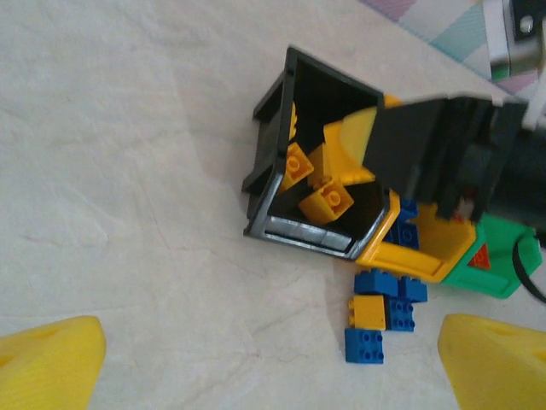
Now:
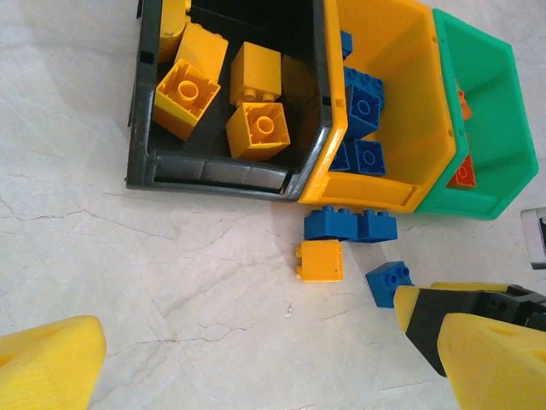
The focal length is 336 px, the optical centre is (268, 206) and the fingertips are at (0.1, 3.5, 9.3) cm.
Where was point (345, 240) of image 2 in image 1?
[388, 298]
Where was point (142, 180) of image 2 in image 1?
[256, 231]
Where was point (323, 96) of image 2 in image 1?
[384, 189]
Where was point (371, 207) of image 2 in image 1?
[407, 274]
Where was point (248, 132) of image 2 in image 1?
[326, 205]
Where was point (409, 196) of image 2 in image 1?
[438, 268]
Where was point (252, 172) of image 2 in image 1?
[328, 235]
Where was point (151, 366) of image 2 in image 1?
[240, 372]
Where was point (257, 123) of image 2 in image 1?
[329, 196]
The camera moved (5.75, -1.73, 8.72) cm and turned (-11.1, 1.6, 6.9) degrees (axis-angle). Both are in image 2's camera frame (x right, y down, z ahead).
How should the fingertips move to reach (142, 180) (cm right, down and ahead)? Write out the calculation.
In image 1: (256, 231)
Lens distortion: small
Corrected for the turn = (256, 231) rotated by (11.1, -1.6, -6.9) degrees = (246, 168)
Shift in x = 246 - 142 = 104 px
Pixels from centre = 246 - 268 = -22 px
Depth = (focal length * move right - pixels from centre * move ahead) / shift = (336 * 5.75 - (-22) * 8.72) / 104 = (1932 - (-191.84)) / 104 = 2123.84 / 104 = 20.4 cm
Right of the camera = (x - centre x) * depth / focal length = (142 - 268) * 20.4 / 336 = -7.6 cm
Down from the camera = (y - centre y) * depth / focal length = (180 - 206) * 20.4 / 336 = -1.6 cm
Offset = (right, down, depth) - fingertips = (-7.6, -1.6, 20.4) - (0.1, 3.5, 9.3) = (-7.7, -5.1, 11.1) cm
Would the fingertips close on that exact spot? no
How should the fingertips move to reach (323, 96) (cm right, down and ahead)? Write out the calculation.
In image 1: (384, 189)
Lens distortion: small
Corrected for the turn = (384, 189) rotated by (11.1, -1.6, -6.9) degrees = (370, 109)
Shift in x = 370 - 323 = 47 px
Pixels from centre = 370 - 268 = 102 px
Depth = (focal length * move right - pixels from centre * move ahead) / shift = (336 * 5.75 - 102 * 8.72) / 47 = (1932 - 889.44) / 47 = 1042.56 / 47 = 22.2 cm
Right of the camera = (x - centre x) * depth / focal length = (323 - 268) * 22.2 / 336 = 3.6 cm
Down from the camera = (y - centre y) * depth / focal length = (96 - 206) * 22.2 / 336 = -7.3 cm
Offset = (right, down, depth) - fingertips = (3.6, -7.3, 22.2) - (0.1, 3.5, 9.3) = (3.5, -10.8, 12.9) cm
Would the fingertips close on that exact spot? no
